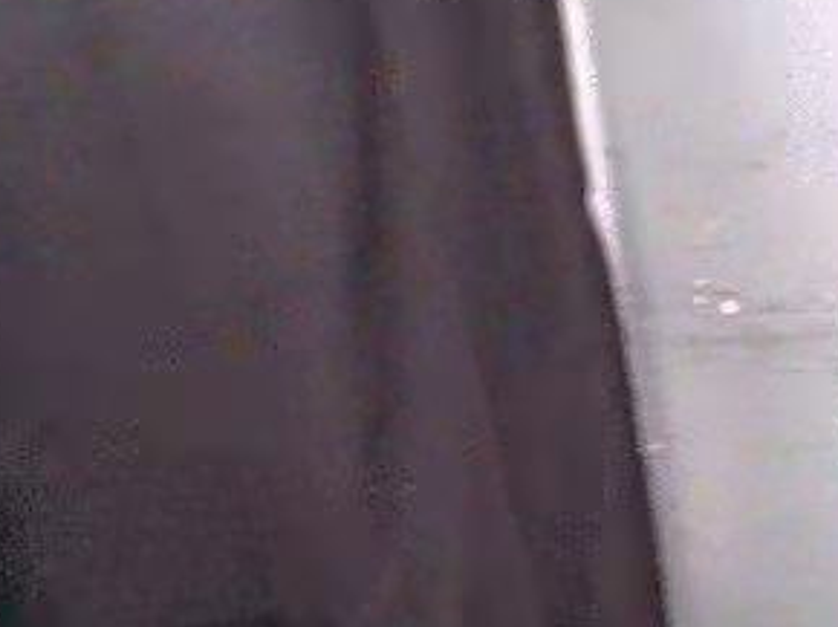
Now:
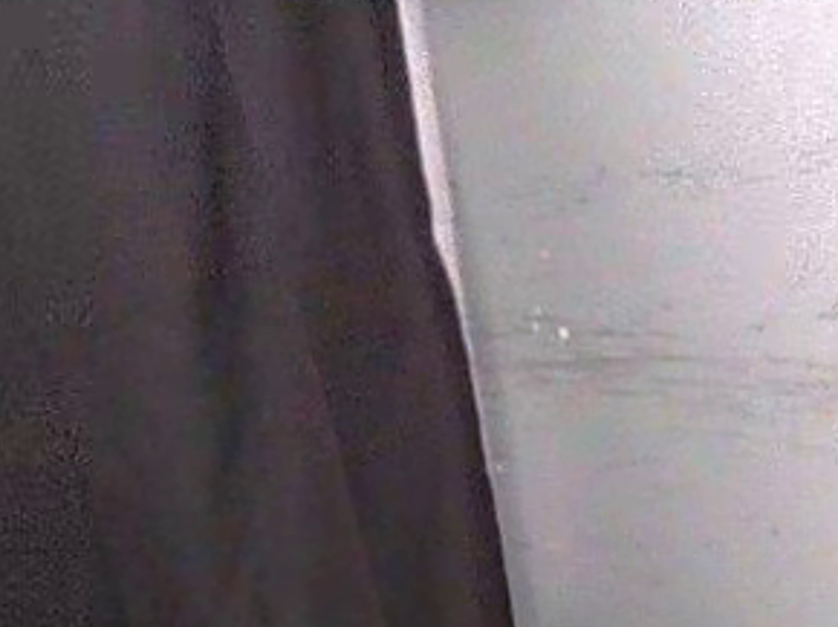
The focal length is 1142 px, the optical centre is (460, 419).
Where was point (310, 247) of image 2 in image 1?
[463, 216]
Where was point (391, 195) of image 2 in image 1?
[548, 162]
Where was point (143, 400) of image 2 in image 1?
[292, 374]
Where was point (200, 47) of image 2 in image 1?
[353, 10]
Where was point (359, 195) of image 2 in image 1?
[514, 162]
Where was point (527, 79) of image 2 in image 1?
[695, 36]
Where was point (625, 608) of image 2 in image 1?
[789, 599]
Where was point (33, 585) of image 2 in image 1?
[182, 559]
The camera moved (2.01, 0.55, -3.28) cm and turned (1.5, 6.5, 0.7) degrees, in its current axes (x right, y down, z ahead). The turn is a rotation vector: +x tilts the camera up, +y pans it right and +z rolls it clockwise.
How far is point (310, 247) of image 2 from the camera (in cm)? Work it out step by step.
Match in image 1: (463, 216)
Lens distortion: small
Without the rotation = (463, 216) rotated by (-1.5, -6.5, -0.7) degrees = (331, 246)
Disparity in x = 331 − 310 = 21 px
Pixels from centre = 331 − 460 = -129 px
Depth = (focal length × move right − pixels from centre × move ahead) / disparity = (1142 × 2.01 − (-129) × (-3.28)) / 21 = (2295.42 − 423.12) / 21 = 1872.3 / 21 = 89.2 cm
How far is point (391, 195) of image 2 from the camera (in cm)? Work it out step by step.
Match in image 1: (548, 162)
Lens distortion: small
Without the rotation = (548, 162) rotated by (-1.5, -6.5, -0.7) degrees = (415, 194)
Disparity in x = 415 − 391 = 24 px
Pixels from centre = 415 − 460 = -45 px
Depth = (focal length × move right − pixels from centre × move ahead) / disparity = (1142 × 2.01 − (-45) × (-3.28)) / 24 = (2295.42 − 147.6) / 24 = 2147.82 / 24 = 89.5 cm
